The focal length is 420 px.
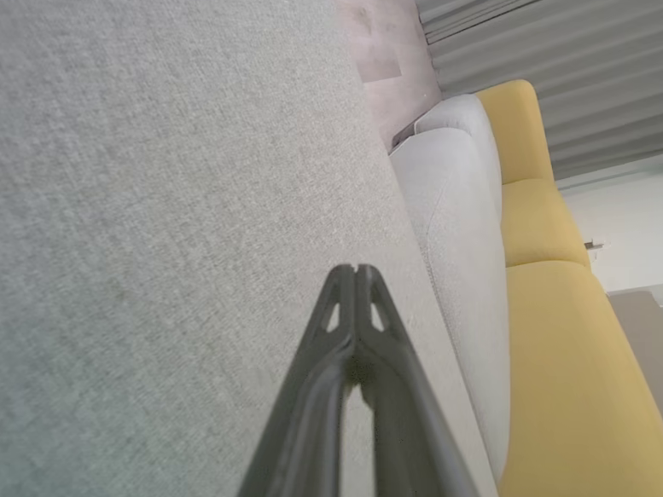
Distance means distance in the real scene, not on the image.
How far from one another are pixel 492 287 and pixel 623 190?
249.3 cm

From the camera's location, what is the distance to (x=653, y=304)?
1611mm

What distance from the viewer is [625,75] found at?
2.91 metres

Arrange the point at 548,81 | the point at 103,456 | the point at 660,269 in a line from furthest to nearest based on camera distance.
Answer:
the point at 548,81, the point at 660,269, the point at 103,456

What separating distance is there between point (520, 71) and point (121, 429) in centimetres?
367.3

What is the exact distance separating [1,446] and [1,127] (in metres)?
0.08

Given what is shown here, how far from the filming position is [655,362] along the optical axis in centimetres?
135.0

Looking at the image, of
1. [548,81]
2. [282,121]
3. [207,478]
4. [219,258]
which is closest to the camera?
[207,478]

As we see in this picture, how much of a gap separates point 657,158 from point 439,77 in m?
1.79

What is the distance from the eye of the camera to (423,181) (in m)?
0.86

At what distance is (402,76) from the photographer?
2.20m

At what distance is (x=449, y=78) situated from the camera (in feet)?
10.92

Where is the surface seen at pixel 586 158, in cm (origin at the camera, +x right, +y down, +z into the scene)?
(205.4, -73.0, 323.8)

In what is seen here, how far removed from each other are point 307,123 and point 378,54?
183.0 cm

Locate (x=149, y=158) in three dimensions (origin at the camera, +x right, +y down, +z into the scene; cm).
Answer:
(-6.0, -3.0, 14.0)

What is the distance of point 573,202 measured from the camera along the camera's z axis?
112.25 inches

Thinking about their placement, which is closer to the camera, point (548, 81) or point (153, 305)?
point (153, 305)

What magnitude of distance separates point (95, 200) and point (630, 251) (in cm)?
245.8

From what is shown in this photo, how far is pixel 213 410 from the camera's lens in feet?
0.47

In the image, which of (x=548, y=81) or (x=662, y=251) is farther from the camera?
(x=548, y=81)

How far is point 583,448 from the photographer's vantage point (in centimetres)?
83.5

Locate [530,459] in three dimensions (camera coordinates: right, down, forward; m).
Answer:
(0.418, 0.446, 0.853)

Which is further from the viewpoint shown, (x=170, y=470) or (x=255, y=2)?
(x=255, y=2)
